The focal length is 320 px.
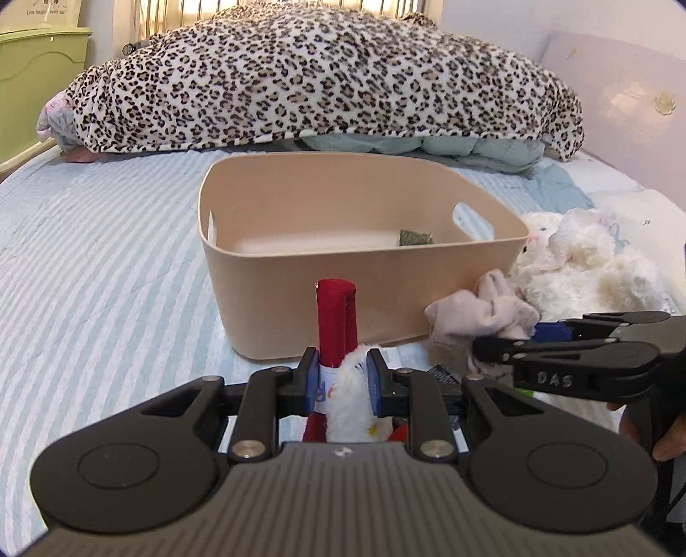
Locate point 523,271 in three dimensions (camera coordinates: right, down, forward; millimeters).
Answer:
(217, -9, 346)

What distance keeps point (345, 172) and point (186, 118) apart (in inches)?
18.90

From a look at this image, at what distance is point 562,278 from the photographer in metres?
0.301

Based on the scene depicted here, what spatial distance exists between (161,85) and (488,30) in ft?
4.426

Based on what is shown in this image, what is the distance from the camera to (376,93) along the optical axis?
0.611 m

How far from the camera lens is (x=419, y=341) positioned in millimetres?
297

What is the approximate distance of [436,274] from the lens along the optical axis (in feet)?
0.769

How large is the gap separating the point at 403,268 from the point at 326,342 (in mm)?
107

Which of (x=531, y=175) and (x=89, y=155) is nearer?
(x=89, y=155)

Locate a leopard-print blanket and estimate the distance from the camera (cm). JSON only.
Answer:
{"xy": [322, 82], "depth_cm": 58.5}

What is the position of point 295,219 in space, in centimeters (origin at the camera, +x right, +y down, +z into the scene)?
(-6.1, -7.3, 38.9)

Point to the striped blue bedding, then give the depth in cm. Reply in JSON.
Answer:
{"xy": [107, 257], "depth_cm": 32.6}

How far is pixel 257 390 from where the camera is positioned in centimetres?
8.7

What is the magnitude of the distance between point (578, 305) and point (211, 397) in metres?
0.328

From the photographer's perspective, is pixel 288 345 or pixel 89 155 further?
pixel 89 155

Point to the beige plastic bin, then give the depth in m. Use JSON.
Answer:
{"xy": [300, 274], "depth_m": 0.195}

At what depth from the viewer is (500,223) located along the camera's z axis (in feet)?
1.045

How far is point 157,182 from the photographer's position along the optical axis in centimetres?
51.5

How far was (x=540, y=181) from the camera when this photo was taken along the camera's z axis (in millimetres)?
739

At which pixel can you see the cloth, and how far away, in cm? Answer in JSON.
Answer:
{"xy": [480, 315], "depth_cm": 21.4}

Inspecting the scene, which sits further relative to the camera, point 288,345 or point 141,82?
point 141,82
